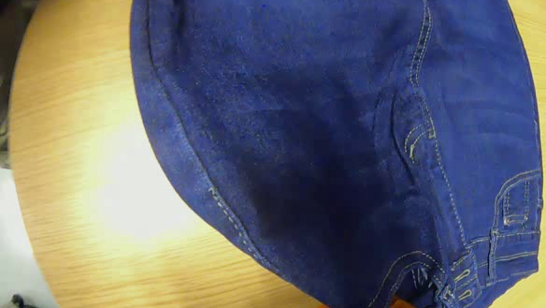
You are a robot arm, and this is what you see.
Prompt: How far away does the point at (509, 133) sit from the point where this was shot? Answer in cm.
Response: 19.7 centimeters or so.

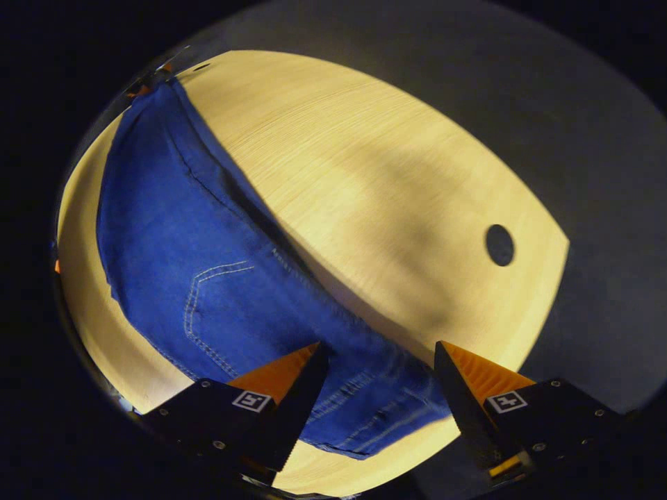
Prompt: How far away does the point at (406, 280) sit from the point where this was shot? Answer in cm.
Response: 16.2 centimeters or so.

